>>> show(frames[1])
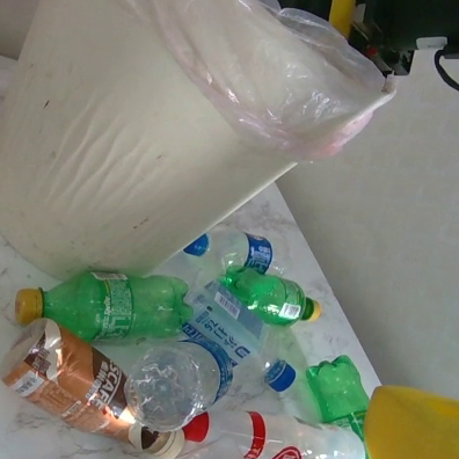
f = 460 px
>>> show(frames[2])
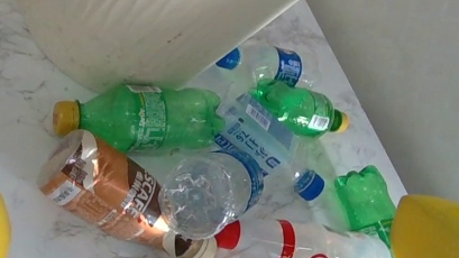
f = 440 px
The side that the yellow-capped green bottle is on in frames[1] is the left.
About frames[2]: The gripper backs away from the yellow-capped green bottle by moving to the right.
